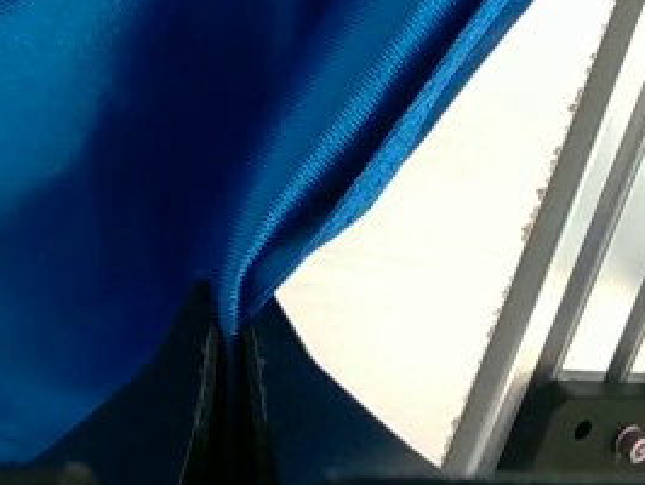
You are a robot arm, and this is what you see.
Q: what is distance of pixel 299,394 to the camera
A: about 4.0 inches
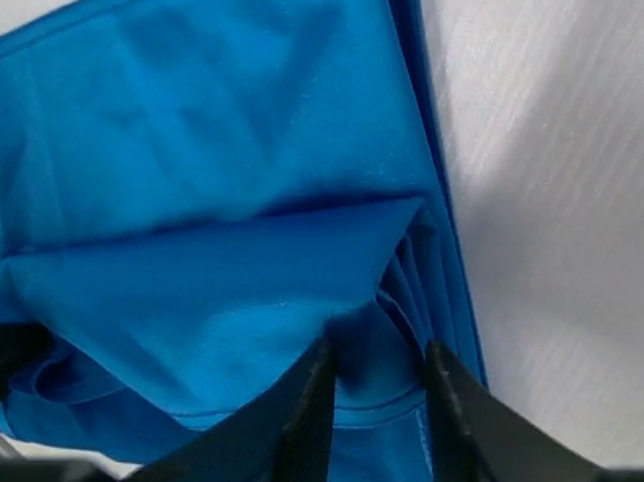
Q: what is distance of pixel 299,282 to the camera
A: about 5.9 inches
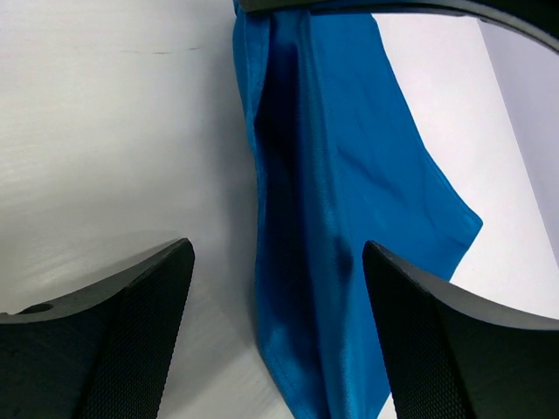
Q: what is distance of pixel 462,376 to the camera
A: about 2.9 inches
